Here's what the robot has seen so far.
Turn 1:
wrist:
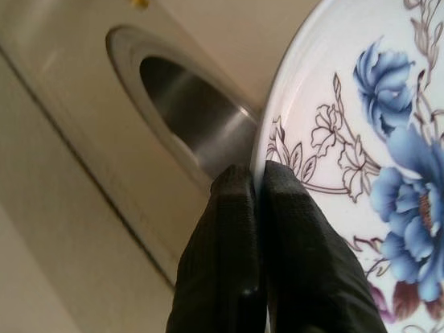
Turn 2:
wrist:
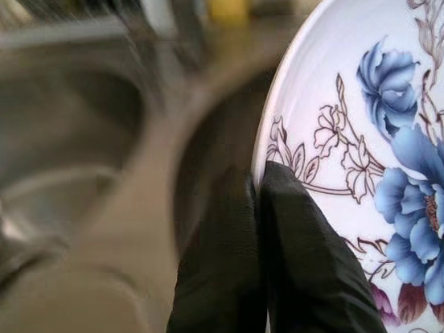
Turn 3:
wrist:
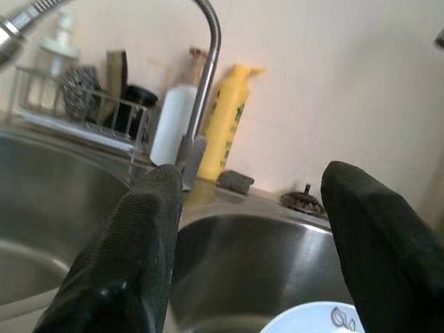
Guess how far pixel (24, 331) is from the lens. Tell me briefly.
About 15.8 centimetres.
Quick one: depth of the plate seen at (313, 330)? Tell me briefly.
Close to 28.5 centimetres.
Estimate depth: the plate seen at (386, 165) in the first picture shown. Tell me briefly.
13.2 centimetres, roughly.
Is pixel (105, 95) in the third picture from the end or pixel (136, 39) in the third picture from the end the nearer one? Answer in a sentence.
The nearer one is pixel (105, 95) in the third picture from the end.
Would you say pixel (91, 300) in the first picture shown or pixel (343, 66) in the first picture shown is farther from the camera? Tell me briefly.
Probably pixel (91, 300) in the first picture shown.
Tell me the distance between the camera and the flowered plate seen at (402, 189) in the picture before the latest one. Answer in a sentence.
It's about 13.2 centimetres away.
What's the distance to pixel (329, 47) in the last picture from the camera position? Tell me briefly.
54.1 centimetres, roughly.
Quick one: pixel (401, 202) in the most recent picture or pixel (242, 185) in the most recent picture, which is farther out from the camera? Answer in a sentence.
Pixel (242, 185) in the most recent picture, it's more distant.
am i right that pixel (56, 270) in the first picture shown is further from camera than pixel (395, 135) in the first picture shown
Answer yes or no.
yes
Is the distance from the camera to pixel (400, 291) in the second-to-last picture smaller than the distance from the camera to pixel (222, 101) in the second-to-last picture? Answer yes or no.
yes
